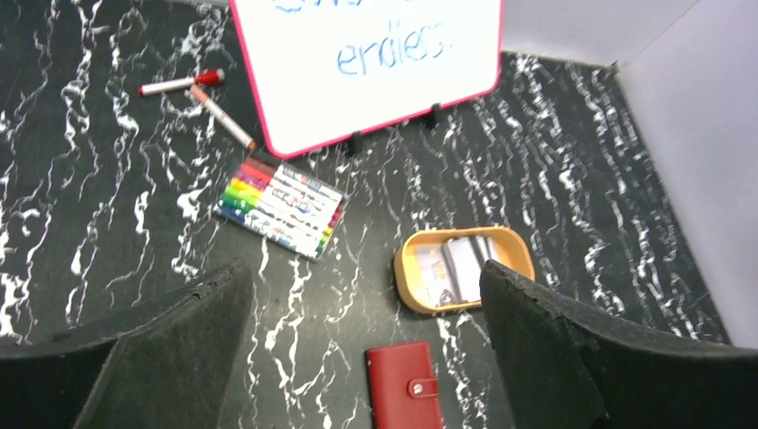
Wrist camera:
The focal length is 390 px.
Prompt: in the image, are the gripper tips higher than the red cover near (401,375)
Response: yes

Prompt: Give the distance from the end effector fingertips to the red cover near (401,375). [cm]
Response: 34.2 cm

